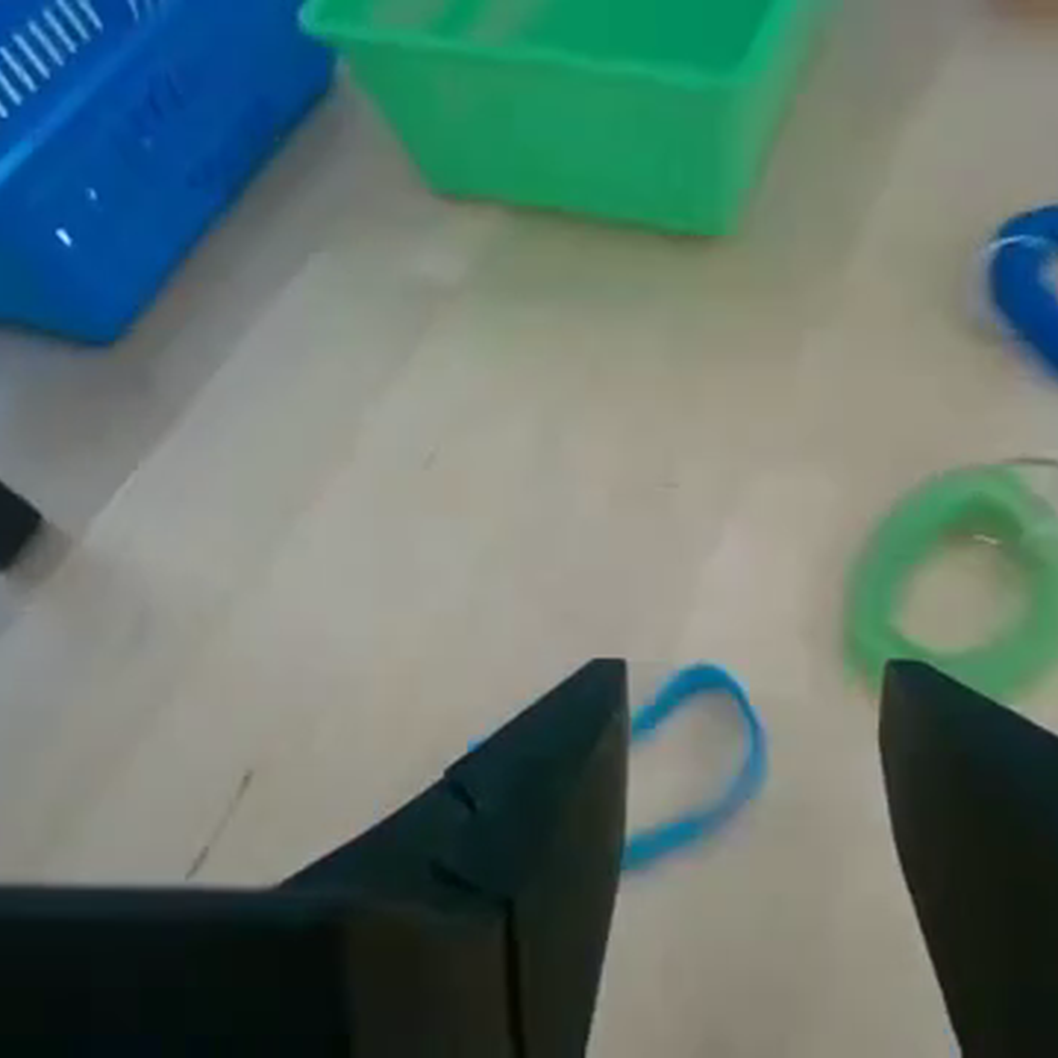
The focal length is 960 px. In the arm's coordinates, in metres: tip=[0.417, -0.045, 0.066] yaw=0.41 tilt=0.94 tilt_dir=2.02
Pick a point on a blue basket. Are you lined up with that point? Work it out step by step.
Blue basket: pixel (157, 89)
Spot straight below the gripper: (745, 870)
Offset right in the picture ≈ -0.138 m
Offset up in the picture ≈ 0.178 m
Picture right, in the arm's axes = (cos(yaw), sin(yaw)) = (cos(0.41), sin(0.41)) = (0.917, 0.399)
Picture up, in the arm's axes = (-sin(yaw), cos(yaw)) = (-0.399, 0.917)
Move = offset right × picture right + offset up × picture up = -0.138 × (0.917, 0.399) + 0.178 × (-0.399, 0.917) = (-0.198, 0.108) m
Goal = tip + move = (0.417, -0.045) + (-0.198, 0.108) = (0.219, 0.063) m
Length of the move = √((-0.198)² + 0.108²) = 0.226 m
Lined up (within 0.02 m)? 0.226 ≥ 0.02, so no
